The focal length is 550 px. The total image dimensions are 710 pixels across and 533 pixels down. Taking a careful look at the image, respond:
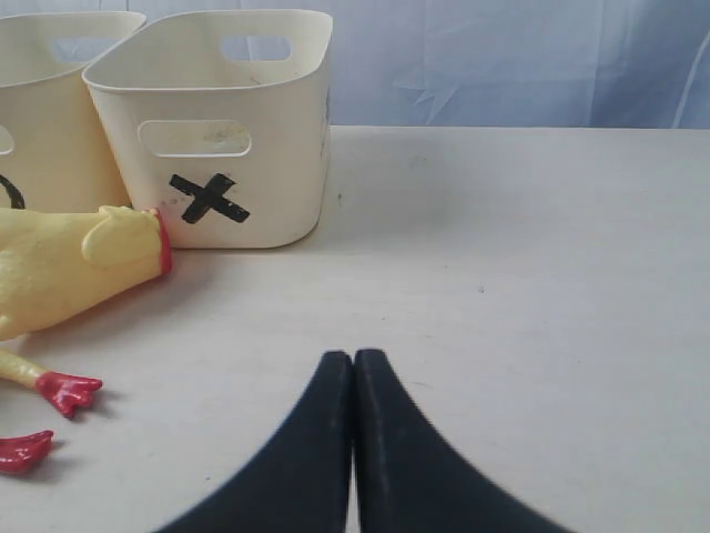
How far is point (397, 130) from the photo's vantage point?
2.215 ft

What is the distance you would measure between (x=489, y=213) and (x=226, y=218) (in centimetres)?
23.7

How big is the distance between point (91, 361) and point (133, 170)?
14.7 cm

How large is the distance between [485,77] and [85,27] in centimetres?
49.0

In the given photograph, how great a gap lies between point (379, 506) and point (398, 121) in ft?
2.505

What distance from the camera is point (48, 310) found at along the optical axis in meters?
0.365

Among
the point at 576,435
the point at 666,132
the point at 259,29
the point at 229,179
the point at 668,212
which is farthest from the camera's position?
the point at 666,132

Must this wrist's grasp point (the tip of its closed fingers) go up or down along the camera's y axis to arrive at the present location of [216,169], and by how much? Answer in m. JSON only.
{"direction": "up", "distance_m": 0.088}

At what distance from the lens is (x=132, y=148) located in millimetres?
409

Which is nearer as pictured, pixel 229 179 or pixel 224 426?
pixel 224 426

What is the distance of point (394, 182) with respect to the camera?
563 mm

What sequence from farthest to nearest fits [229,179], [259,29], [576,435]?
[259,29] → [229,179] → [576,435]

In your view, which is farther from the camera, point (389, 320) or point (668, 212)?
point (668, 212)

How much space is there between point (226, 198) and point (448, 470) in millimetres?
382

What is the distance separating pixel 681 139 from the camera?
2.037ft

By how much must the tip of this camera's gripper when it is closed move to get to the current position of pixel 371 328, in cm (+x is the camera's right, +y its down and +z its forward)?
(1.3, 2.8, 26.4)

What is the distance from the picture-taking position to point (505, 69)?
735 mm

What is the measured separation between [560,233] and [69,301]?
1.269 ft

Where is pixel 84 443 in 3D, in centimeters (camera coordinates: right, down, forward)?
(-15.3, 11.4, 31.4)

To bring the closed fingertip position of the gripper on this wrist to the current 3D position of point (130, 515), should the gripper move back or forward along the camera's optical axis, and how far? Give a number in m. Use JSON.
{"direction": "forward", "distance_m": 0.157}

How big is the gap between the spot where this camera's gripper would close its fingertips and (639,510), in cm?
22.8

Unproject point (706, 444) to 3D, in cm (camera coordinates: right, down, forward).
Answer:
(19.1, 10.9, 29.9)

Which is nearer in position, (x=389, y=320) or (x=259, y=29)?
(x=389, y=320)

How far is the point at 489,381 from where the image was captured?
34.0cm

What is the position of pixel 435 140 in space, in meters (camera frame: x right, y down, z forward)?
(0.096, -0.121, 0.646)

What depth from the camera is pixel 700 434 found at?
304 mm

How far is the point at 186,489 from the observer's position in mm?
288
